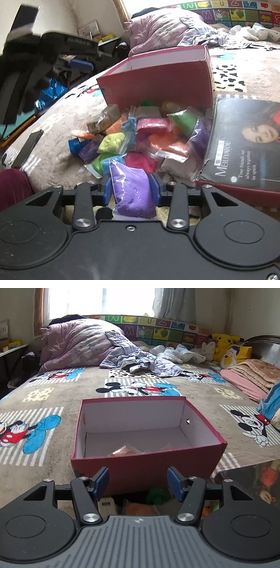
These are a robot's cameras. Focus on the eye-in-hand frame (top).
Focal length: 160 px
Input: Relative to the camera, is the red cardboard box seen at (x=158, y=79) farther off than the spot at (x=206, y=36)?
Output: nope
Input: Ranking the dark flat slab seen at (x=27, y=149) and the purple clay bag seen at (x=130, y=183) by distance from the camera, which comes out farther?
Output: the dark flat slab
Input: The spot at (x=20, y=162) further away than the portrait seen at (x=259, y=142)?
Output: yep
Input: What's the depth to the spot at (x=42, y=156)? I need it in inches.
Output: 14.7 inches
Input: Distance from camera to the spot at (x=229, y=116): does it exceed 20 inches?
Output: nope
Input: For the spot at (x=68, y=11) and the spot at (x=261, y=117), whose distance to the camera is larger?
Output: the spot at (x=68, y=11)
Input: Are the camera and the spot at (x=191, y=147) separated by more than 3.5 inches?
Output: yep
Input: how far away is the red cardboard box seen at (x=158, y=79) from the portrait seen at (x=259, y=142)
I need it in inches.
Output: 9.1 inches
